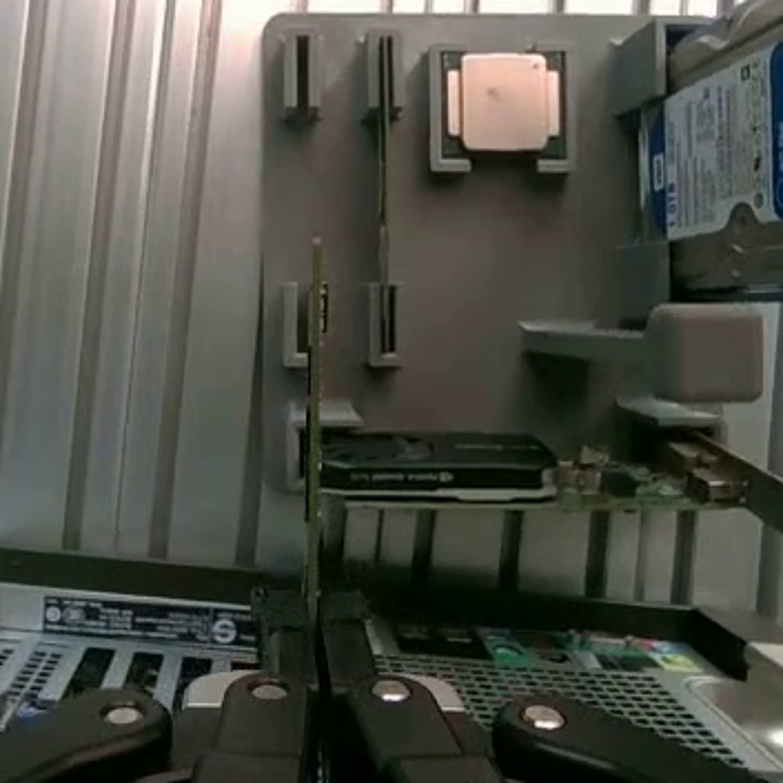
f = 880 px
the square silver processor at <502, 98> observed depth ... 0.383 meters
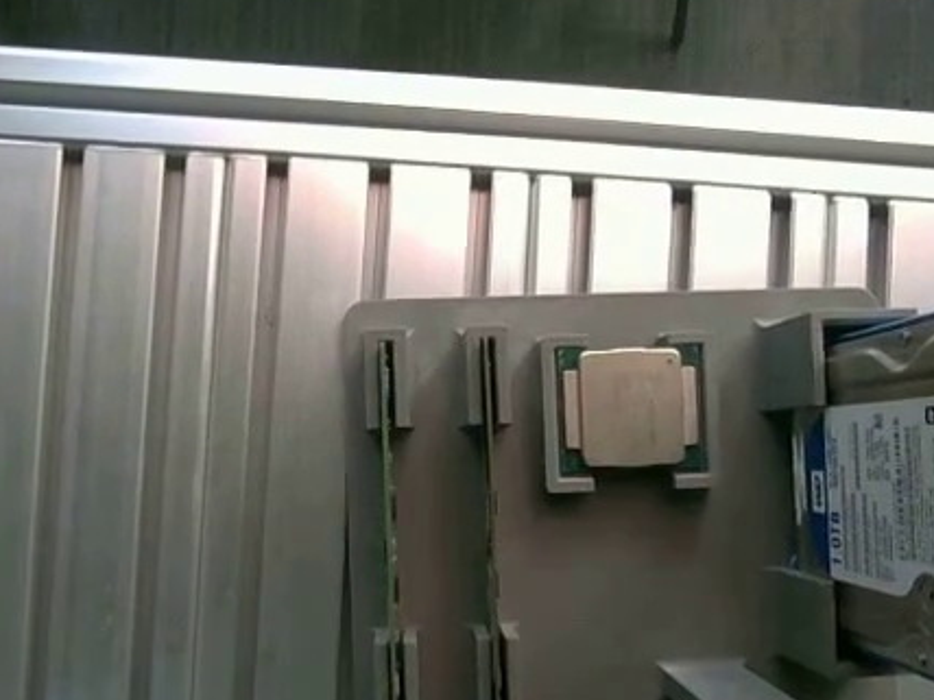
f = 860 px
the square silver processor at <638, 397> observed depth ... 0.314 meters
